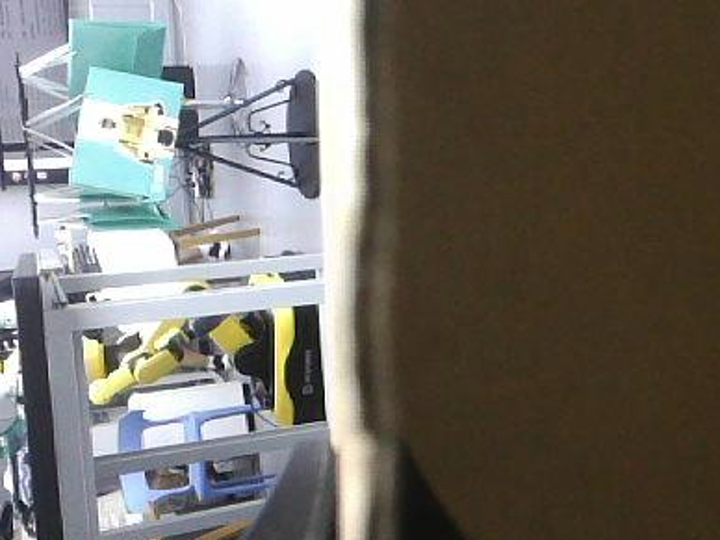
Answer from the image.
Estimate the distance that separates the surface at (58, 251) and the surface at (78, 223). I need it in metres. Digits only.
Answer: 0.11
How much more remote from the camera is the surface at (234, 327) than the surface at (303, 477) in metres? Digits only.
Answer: 3.32
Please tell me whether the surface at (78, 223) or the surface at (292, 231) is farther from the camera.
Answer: surface at (292, 231)
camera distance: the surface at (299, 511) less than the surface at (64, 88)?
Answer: yes
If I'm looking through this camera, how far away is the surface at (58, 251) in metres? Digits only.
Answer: 3.05
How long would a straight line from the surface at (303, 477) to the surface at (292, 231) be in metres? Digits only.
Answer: 3.73
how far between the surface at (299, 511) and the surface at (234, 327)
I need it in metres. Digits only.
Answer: 3.36
